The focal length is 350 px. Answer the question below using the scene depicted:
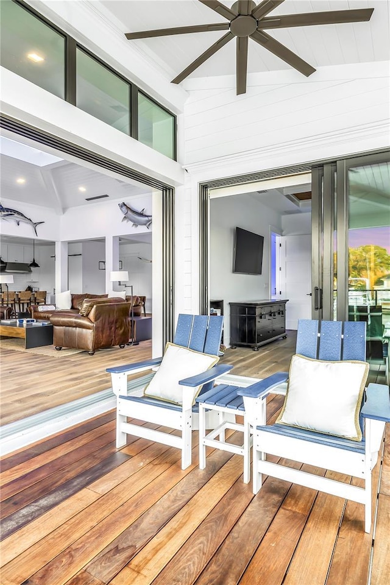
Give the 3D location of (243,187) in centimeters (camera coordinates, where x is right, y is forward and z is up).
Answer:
(59, 427, 128)

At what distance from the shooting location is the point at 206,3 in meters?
2.13

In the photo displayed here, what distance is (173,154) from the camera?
4199 millimetres

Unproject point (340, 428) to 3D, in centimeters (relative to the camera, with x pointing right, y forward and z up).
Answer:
(82, 197, -76)

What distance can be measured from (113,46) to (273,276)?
6605mm

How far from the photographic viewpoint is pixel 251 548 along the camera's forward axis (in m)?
1.55

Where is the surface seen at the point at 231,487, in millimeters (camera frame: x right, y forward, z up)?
(215, 2051, -1137)

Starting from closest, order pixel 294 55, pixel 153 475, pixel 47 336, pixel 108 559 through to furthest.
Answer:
pixel 108 559, pixel 153 475, pixel 294 55, pixel 47 336

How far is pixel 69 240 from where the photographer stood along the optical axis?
32.9 feet

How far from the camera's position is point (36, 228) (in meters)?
9.54

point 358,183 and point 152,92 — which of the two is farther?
point 152,92

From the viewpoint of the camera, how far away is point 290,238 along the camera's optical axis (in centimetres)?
885

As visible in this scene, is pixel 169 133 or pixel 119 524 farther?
pixel 169 133

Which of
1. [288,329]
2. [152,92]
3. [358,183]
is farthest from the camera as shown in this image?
[288,329]

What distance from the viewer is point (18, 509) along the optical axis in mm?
1833

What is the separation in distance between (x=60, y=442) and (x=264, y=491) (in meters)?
1.52

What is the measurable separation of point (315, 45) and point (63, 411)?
12.4 ft

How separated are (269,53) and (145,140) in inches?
56.3

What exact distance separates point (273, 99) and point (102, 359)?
4.06 m

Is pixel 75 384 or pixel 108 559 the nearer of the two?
pixel 108 559

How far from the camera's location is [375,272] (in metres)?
3.10

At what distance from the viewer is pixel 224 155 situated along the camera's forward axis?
3.91 meters

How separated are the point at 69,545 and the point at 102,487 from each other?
446 mm
